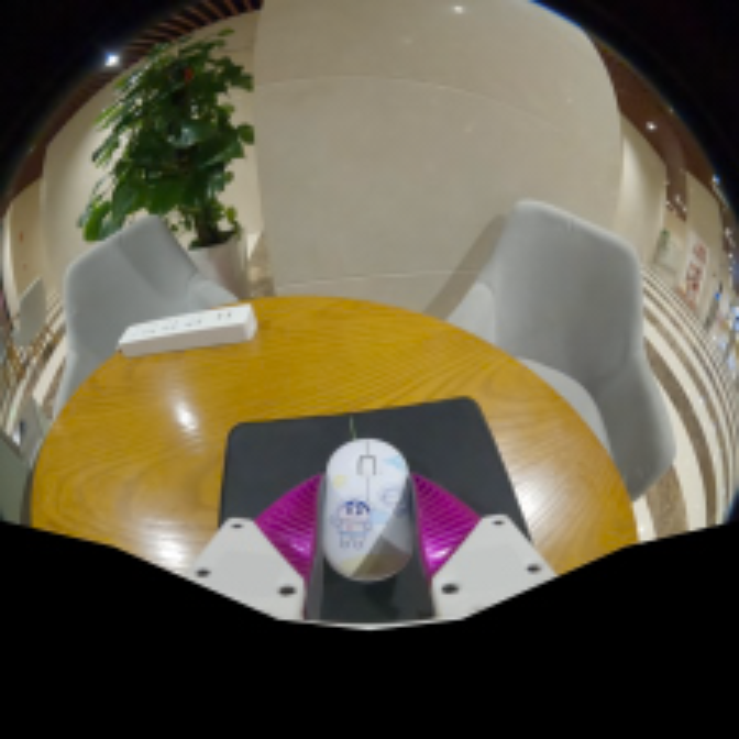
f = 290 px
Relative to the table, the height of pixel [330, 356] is 0 millimetres.
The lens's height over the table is 224 millimetres.
